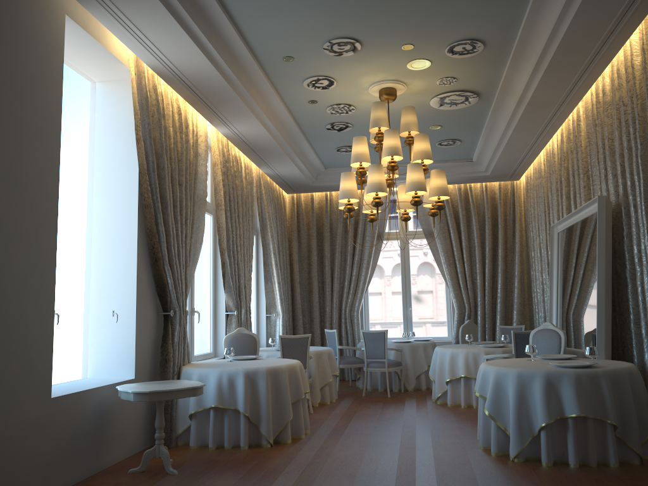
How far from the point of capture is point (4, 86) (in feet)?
13.6

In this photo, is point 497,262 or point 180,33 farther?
point 497,262

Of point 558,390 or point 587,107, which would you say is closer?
point 558,390

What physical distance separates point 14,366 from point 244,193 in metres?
5.74

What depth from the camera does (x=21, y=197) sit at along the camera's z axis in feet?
14.1

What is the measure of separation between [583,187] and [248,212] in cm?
520

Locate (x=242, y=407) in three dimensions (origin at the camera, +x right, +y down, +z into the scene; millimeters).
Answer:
(-864, 1731, 5915)

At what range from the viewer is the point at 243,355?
7.34 meters

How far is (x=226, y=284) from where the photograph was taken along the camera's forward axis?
27.9 feet

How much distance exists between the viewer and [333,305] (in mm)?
11916

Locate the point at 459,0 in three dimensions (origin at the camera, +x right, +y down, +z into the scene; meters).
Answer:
(1.29, -2.31, 5.34)

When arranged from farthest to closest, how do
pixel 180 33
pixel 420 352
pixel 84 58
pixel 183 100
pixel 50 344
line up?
pixel 420 352 > pixel 183 100 > pixel 84 58 > pixel 180 33 > pixel 50 344

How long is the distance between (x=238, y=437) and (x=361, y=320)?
6.34m

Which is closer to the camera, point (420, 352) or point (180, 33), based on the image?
point (180, 33)

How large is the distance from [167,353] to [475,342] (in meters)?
5.18

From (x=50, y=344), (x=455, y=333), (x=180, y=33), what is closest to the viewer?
(x=50, y=344)

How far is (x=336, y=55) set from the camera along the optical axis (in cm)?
637

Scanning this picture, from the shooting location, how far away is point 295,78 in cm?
702

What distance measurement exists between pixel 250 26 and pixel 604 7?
3.35 meters

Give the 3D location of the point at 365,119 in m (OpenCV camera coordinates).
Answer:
(0.63, -1.88, 8.58)

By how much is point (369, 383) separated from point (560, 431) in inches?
202

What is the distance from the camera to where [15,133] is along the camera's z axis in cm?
424

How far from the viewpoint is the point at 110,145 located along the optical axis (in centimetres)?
624
